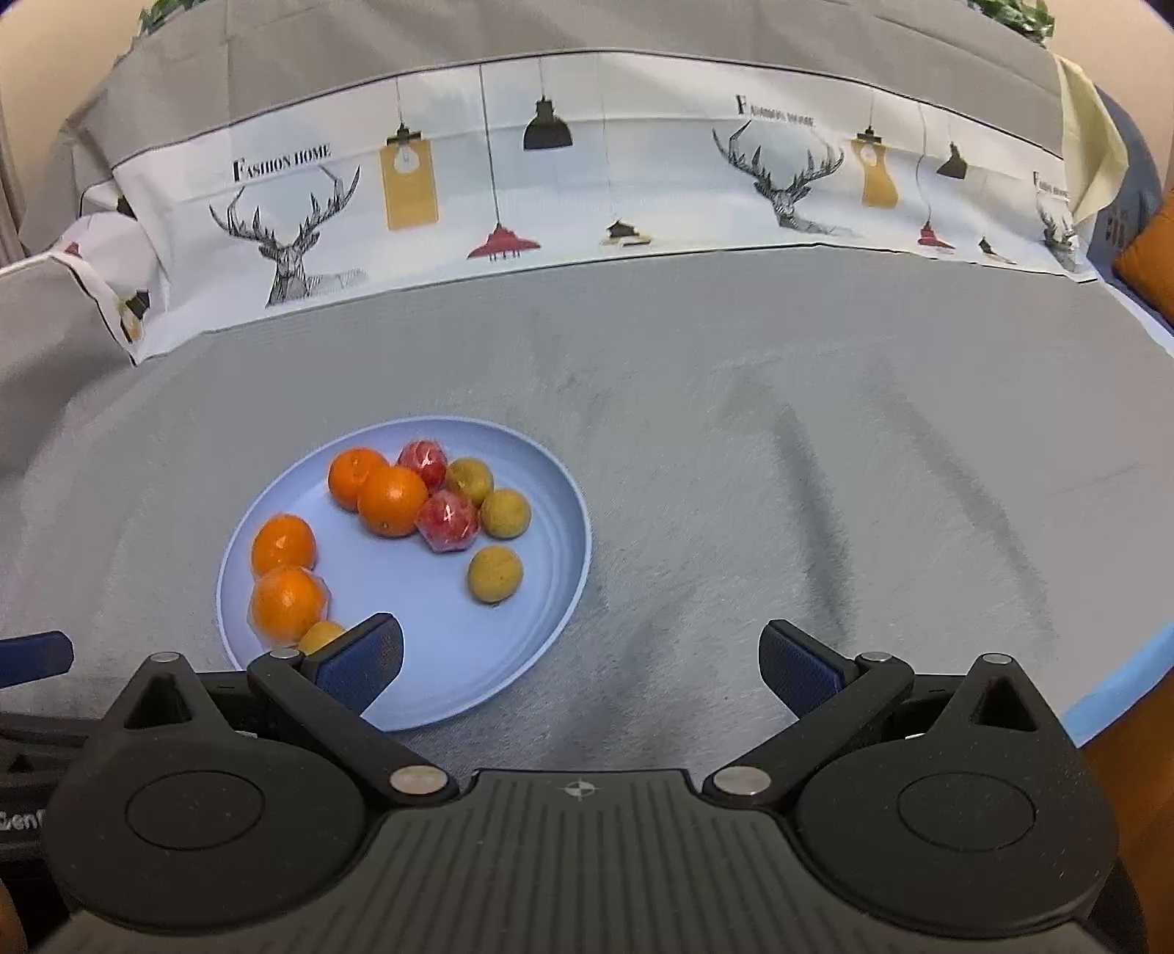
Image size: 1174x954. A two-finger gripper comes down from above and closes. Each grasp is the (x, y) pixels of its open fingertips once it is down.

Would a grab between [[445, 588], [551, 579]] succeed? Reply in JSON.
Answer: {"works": true}

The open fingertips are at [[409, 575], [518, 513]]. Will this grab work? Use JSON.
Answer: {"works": false, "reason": "misses"}

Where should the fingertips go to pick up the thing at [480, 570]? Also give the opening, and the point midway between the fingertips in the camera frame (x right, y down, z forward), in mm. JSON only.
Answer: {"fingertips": [[450, 595], [545, 569]], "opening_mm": 48, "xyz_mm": [-41, 43, 261]}

